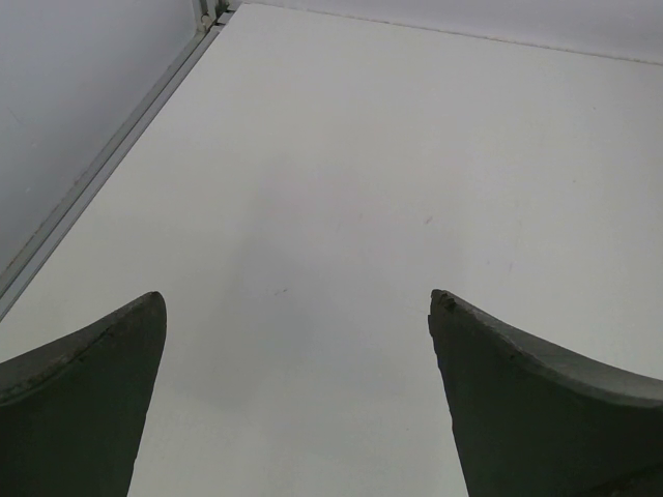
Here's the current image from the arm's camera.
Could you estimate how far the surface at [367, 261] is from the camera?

I'd estimate 296 mm.

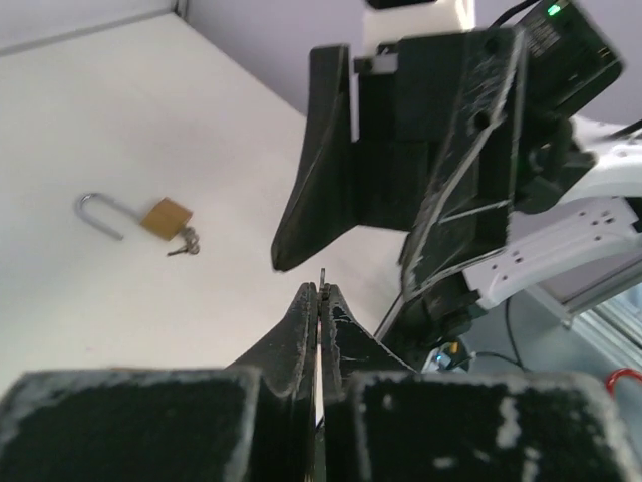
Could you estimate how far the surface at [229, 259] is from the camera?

I'd estimate 611 mm.

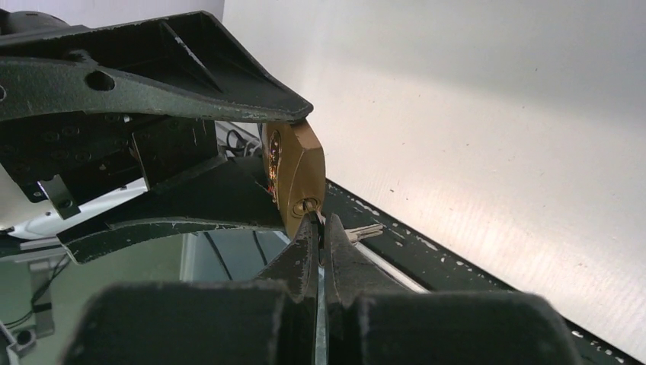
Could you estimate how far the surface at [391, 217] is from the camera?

I'd estimate 379 mm.

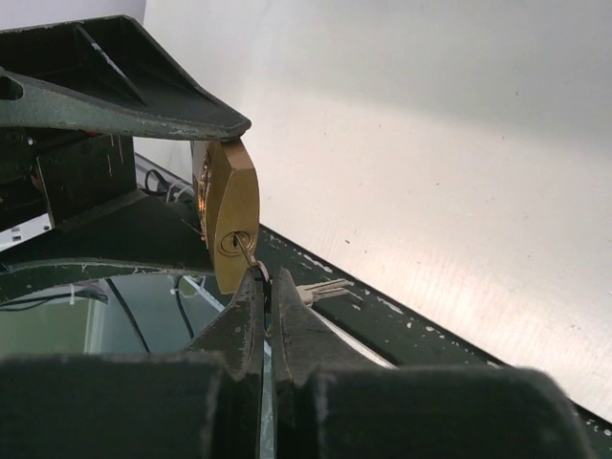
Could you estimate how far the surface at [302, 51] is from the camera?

I'd estimate 417 mm.

